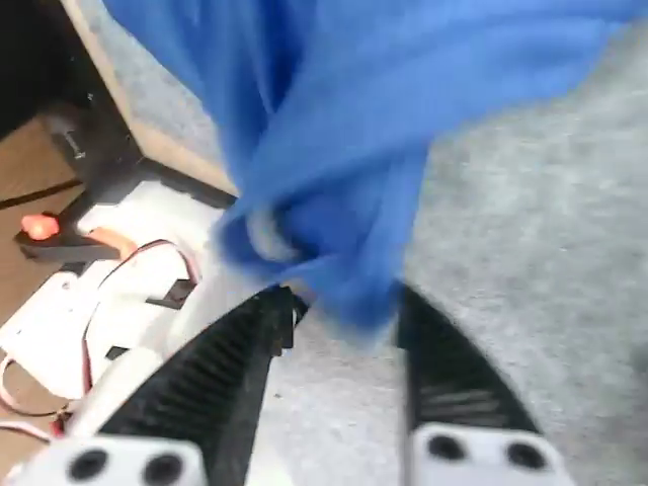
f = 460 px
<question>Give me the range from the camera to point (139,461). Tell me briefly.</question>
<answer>The depth of point (139,461) is 7.2 centimetres.</answer>
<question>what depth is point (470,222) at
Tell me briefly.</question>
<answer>Point (470,222) has a depth from the camera of 16.1 centimetres.</answer>
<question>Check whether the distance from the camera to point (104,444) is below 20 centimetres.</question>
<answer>yes</answer>
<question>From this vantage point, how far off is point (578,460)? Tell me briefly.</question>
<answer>Point (578,460) lies at roughly 24.2 centimetres from the camera.</answer>
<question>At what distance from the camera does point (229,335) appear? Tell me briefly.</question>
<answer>By my estimate, point (229,335) is 11.0 centimetres from the camera.</answer>
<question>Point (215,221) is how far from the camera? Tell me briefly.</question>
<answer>Point (215,221) lies at roughly 18.8 centimetres from the camera.</answer>
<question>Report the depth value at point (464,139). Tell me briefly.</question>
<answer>The distance between the lens and point (464,139) is 14.0 centimetres.</answer>
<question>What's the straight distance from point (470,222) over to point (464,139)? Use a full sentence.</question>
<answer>The vector from point (470,222) to point (464,139) has a length of 3.3 centimetres.</answer>
